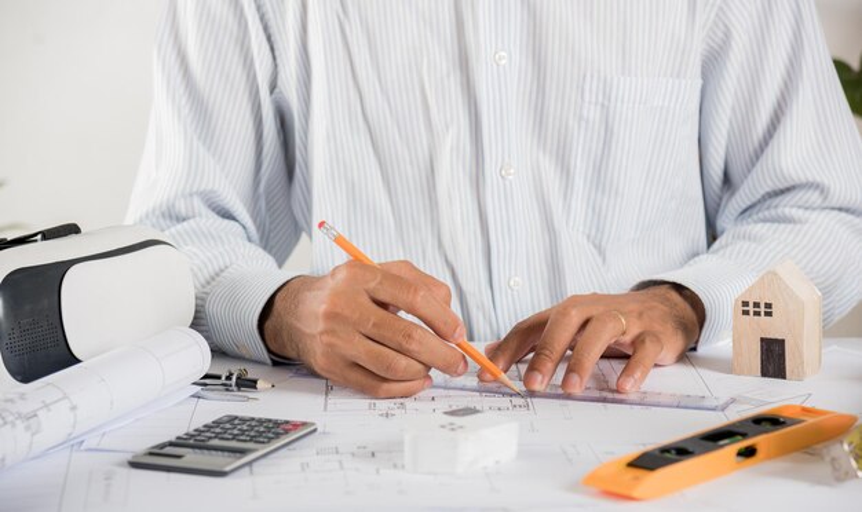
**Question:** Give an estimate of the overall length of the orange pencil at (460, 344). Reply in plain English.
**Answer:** A ruler laid along the orange pencil at (460, 344) would read about 207 mm.

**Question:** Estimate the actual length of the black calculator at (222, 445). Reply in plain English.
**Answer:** The maximum extent of the black calculator at (222, 445) is roughly 125 mm.

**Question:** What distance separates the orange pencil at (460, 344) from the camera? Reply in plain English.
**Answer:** Measured from the camera, the orange pencil at (460, 344) is 1298 mm away.

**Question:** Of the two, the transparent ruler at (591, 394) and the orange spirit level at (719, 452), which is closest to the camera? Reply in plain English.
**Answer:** The transparent ruler at (591, 394) and the orange spirit level at (719, 452) differ in depth, and the closer of them is the orange spirit level.

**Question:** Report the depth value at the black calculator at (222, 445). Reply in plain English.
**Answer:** From the lens, the black calculator at (222, 445) is about 1107 mm away.

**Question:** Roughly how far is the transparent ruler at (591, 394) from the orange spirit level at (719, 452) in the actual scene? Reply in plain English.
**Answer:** The distance of the transparent ruler at (591, 394) from the orange spirit level at (719, 452) is about 222 mm.

